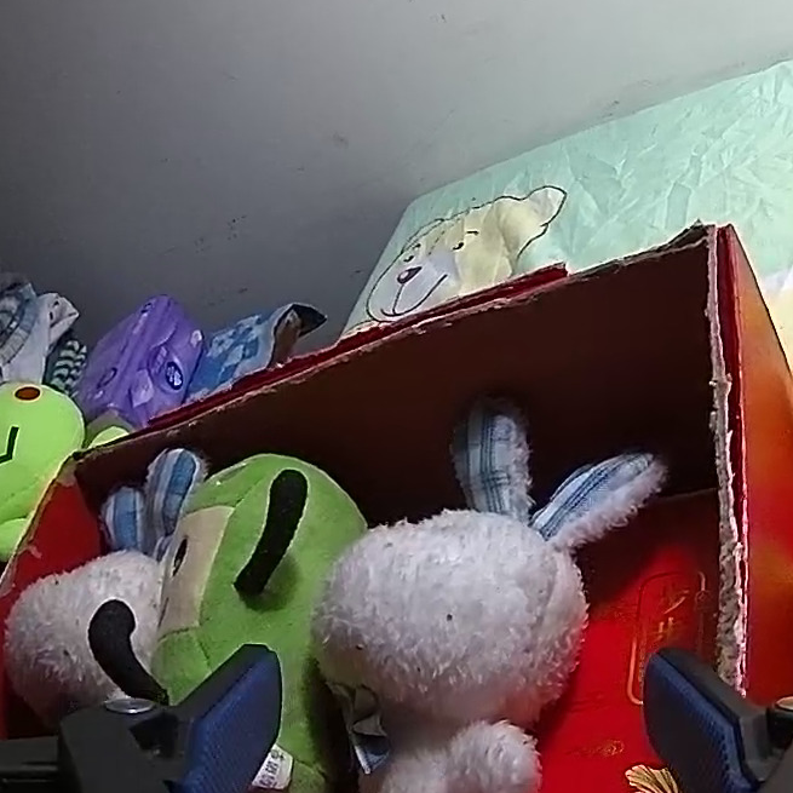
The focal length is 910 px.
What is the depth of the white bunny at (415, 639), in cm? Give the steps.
Actual span ~ 6.9 cm
Edges: (318, 600), (555, 696)
Apparent span = sqrt((555 - 318)**2 + (696 - 600)**2) = 256 px
Distance from the camera = focal length * actual span / apparent span = 910 * 6.9 / 256 = 24.5 cm
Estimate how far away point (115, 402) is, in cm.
64.1
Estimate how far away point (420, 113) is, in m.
0.673
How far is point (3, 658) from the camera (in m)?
0.311
